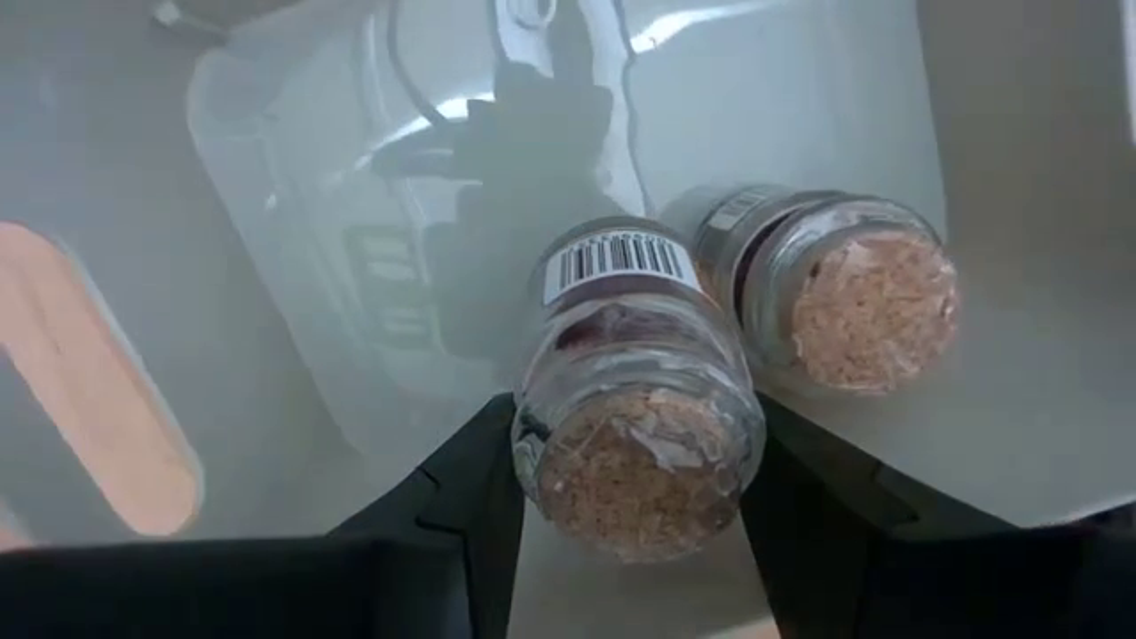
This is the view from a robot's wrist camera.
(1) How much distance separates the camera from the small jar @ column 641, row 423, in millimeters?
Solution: Approx. 75 millimeters.
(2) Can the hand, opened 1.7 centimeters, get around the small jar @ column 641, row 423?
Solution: No.
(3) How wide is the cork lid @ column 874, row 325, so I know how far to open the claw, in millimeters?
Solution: Approx. 29 millimeters.
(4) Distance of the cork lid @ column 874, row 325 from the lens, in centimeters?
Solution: Approx. 9.8 centimeters.
